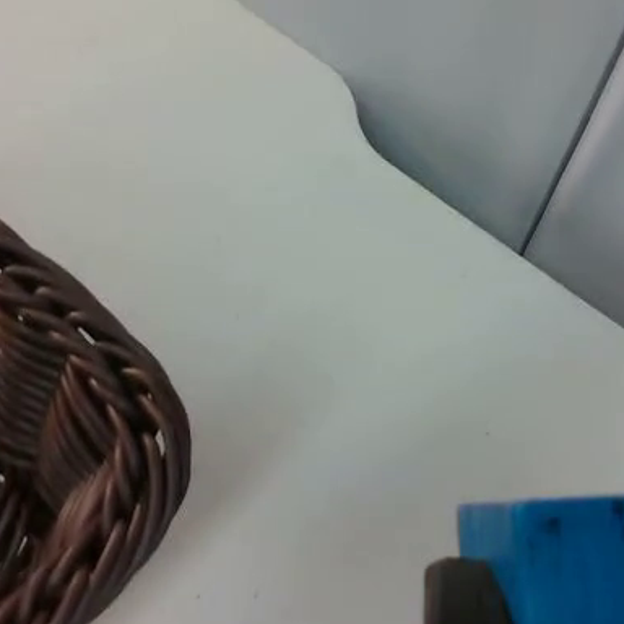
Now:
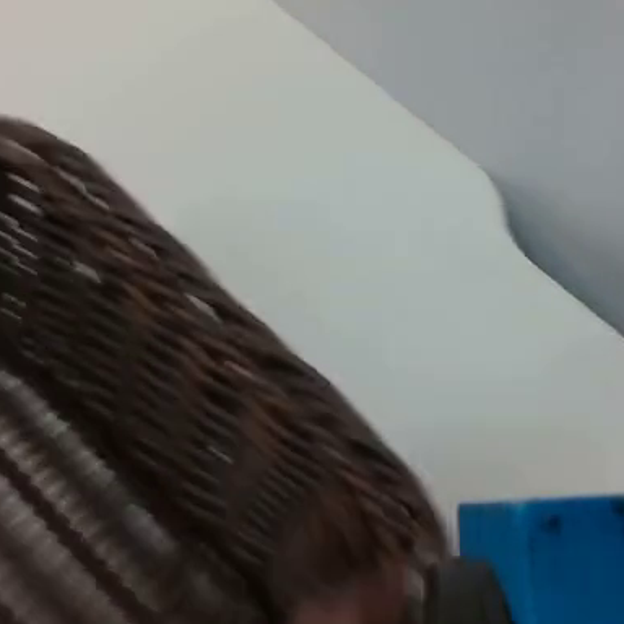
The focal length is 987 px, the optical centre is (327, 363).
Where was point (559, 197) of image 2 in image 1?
[408, 88]
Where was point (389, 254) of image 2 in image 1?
[237, 160]
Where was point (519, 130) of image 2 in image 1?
[359, 20]
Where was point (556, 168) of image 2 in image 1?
[400, 57]
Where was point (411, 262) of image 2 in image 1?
[261, 167]
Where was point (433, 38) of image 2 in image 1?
out of view
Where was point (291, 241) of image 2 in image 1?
[133, 155]
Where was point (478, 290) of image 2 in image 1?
[331, 190]
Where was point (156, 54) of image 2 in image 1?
out of view
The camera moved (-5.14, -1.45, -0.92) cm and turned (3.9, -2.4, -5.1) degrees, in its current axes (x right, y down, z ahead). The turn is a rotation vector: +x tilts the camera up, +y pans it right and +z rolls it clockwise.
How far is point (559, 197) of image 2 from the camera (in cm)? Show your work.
Same point in image 1: (408, 88)
Lens distortion: small
Without the rotation = (408, 88) rotated by (-3.9, 2.4, 5.1) degrees = (469, 168)
Parallax in x = 469 - 559 = -90 px
Pixels from centre = 469 - 327 = 142 px
Depth = (focal length · move right - pixels from centre · move ahead) / parallax = (987 · (-5.14) - 142 · (-0.92)) / (-90) = (-5073.18 - (-130.64)) / (-90) = -4942.54 / (-90) = 54.9 cm
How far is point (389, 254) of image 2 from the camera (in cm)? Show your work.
Same point in image 1: (237, 160)
Lens distortion: small
Without the rotation = (237, 160) rotated by (-3.9, 2.4, 5.1) degrees = (294, 224)
Parallax in x = 294 - 389 = -95 px
Pixels from centre = 294 - 327 = -33 px
Depth = (focal length · move right - pixels from centre · move ahead) / parallax = (987 · (-5.14) - (-33) · (-0.92)) / (-95) = (-5073.18 - 30.36) / (-95) = -5103.54 / (-95) = 53.7 cm
